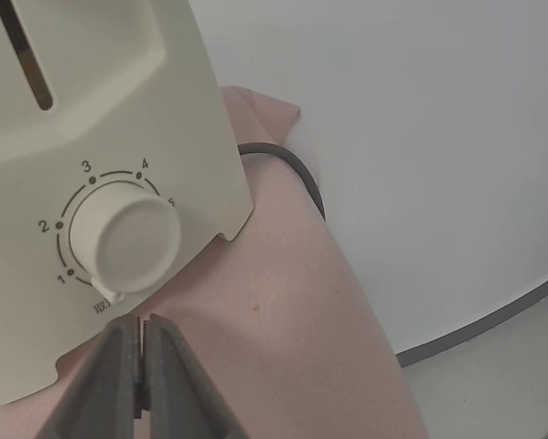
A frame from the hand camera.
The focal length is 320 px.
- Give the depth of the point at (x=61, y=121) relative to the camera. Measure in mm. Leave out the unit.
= 68
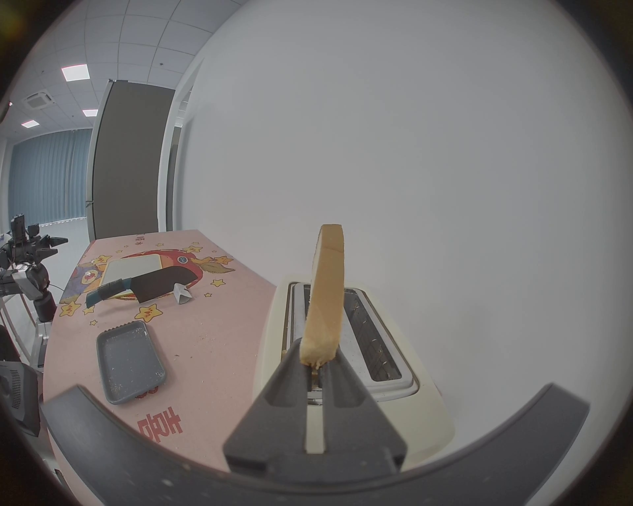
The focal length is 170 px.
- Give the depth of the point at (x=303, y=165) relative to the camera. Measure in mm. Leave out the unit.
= 381
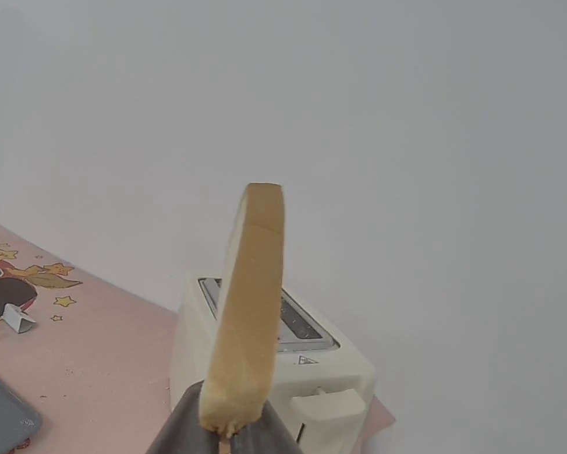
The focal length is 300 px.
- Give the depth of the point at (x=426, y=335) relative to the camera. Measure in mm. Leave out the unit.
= 415
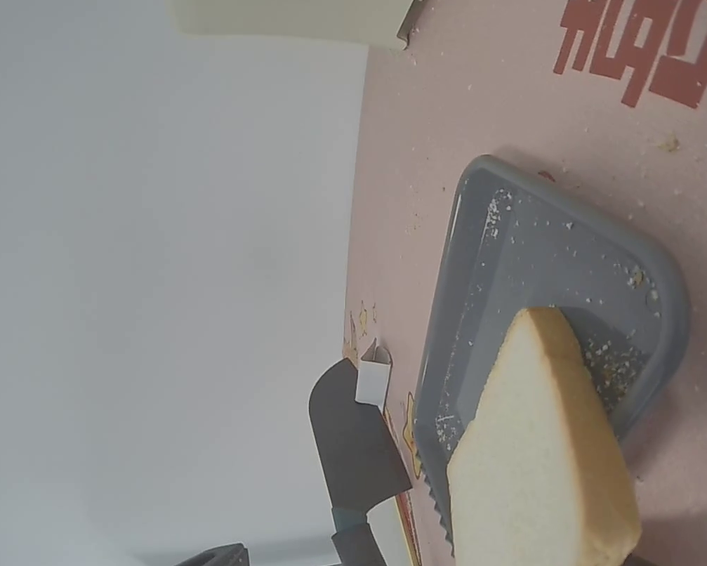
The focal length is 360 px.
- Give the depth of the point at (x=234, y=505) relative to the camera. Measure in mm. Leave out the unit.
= 882
